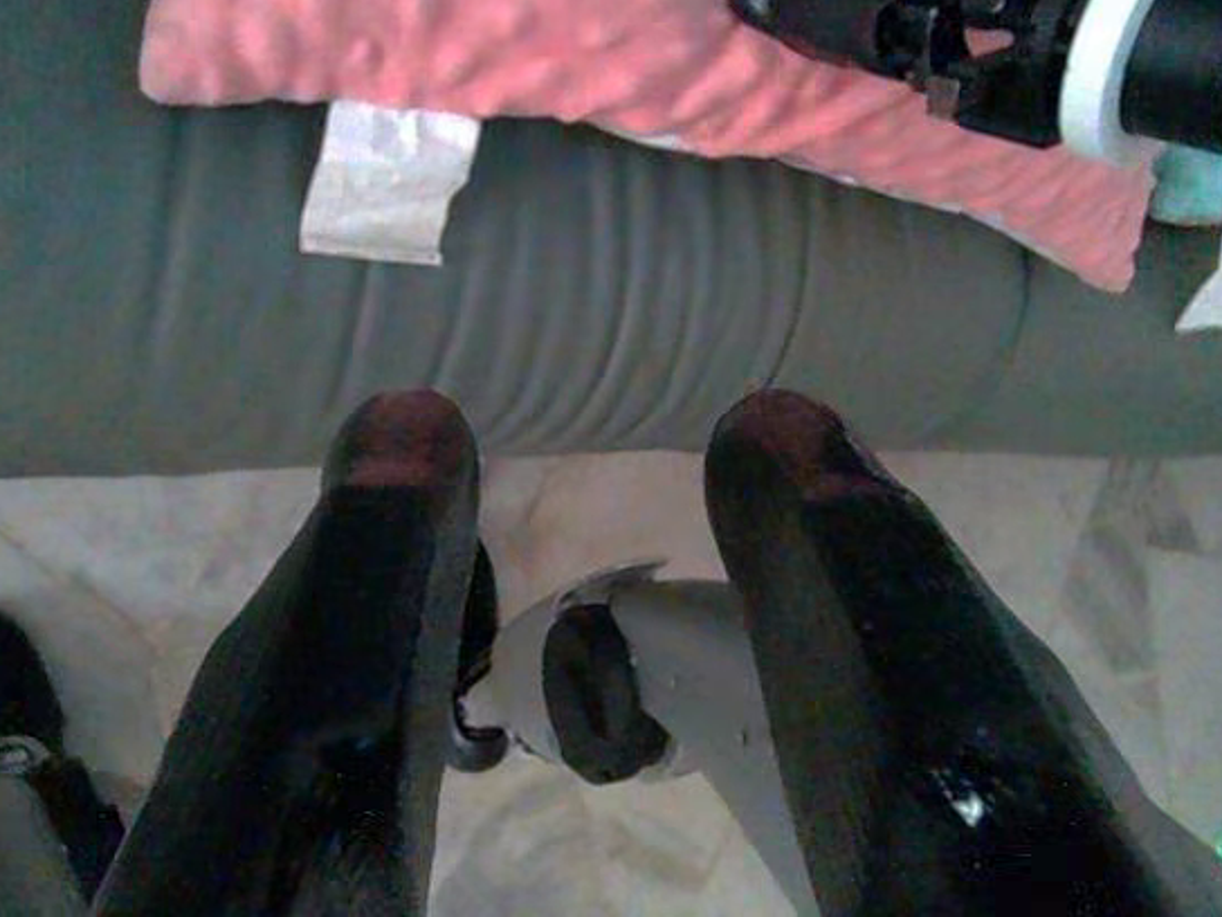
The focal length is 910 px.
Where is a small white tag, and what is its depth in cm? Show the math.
Pixel: (389, 174)
Edge pixels: (380, 259), (398, 112)
Span in the image = √((398 − 380)² + (259 − 112)²) = 148 px
True span ≈ 4.5 cm
Distance = focal length × true span ÷ span in the image = 910 × 4.5 ÷ 148 = 27.7 cm
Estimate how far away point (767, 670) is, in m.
0.09
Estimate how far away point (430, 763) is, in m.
0.07
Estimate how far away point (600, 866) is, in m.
0.84
